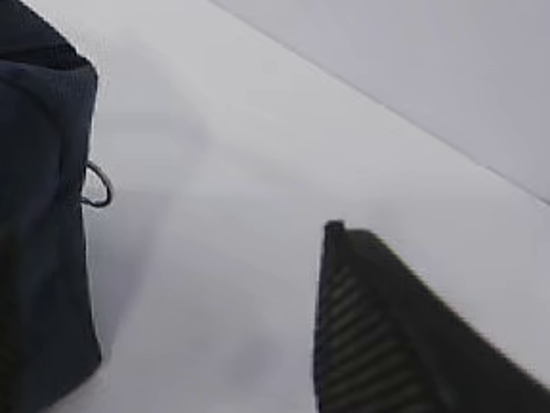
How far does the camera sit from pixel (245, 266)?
46.7 cm.
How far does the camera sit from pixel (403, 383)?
9.0 cm.
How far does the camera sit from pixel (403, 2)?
49.9 cm.
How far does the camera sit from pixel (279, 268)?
47.0 cm.
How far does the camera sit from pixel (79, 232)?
37.5 cm.
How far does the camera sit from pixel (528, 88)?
48.0 cm.
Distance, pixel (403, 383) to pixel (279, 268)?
38.0 cm.
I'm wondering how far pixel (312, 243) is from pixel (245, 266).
3.8 cm.
